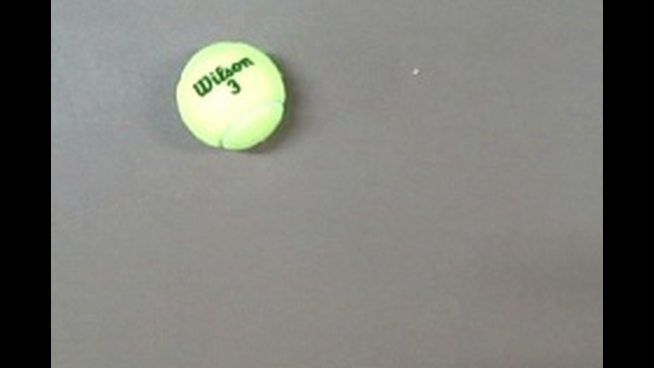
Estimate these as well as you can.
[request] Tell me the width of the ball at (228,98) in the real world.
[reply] 70 millimetres.
